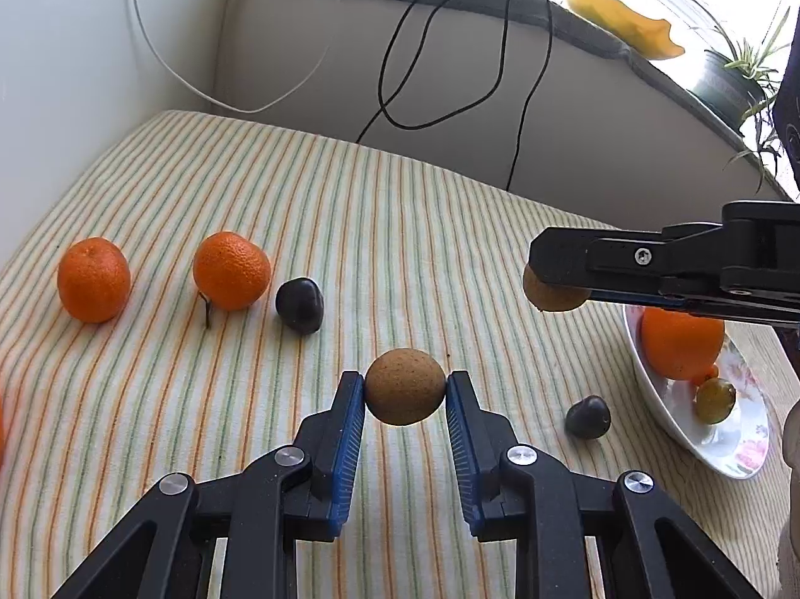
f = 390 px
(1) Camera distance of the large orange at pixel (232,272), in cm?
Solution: The depth is 15.5 centimeters.
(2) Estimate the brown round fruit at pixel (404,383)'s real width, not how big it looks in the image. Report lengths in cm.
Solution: Best guess: 2.4 centimeters.
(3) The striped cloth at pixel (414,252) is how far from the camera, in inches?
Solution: 9.5 inches or so.
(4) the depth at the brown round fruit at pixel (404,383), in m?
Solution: 0.111 meters, roughly.
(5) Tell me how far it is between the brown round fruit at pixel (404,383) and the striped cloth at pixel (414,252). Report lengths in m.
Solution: 0.139 meters or so.
